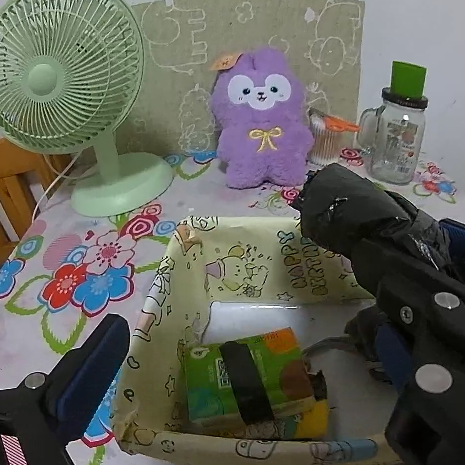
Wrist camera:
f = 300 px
What's the depth to the purple plush toy?
=> About 15.3 inches.
From this photo, how wide is the purple plush toy?
=> About 5.4 inches.
How far from the camera would you say the green desk fan is?
=> About 9.3 inches.
So how far is the box at pixel (249, 262) from the green desk fan at pixel (57, 84)?
=> About 10.3 inches.
